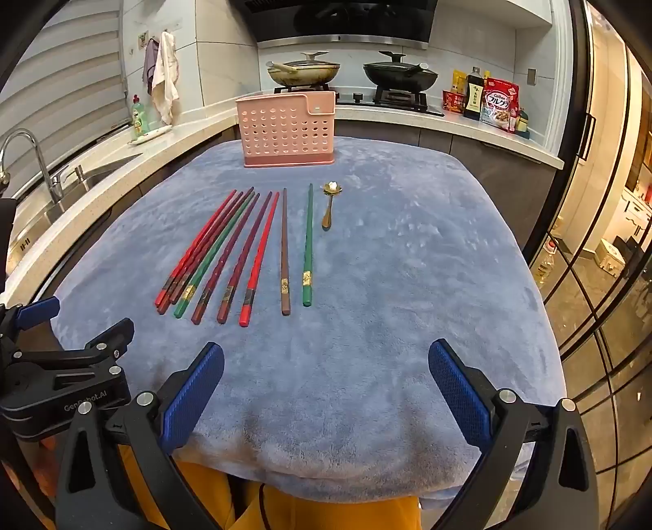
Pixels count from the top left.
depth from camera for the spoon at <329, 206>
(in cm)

34.9

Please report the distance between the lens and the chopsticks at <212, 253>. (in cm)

27.5

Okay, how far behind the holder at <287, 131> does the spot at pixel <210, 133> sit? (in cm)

24.8

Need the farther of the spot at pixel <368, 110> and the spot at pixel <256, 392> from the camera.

spot at pixel <368, 110>

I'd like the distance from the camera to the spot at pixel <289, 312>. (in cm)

22.1

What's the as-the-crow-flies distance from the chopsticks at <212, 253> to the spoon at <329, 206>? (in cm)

17.1

